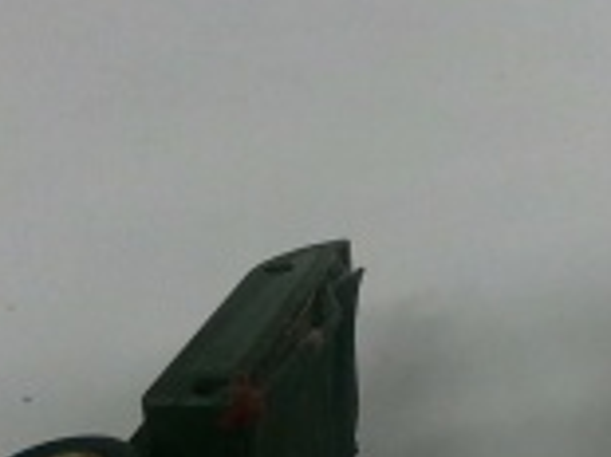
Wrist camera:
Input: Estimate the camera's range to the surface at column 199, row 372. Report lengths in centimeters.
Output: 7.1 centimeters
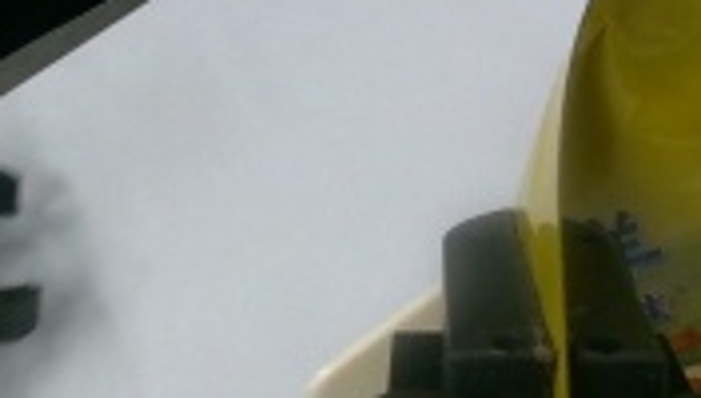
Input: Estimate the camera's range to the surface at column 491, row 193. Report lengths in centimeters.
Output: 32.7 centimeters
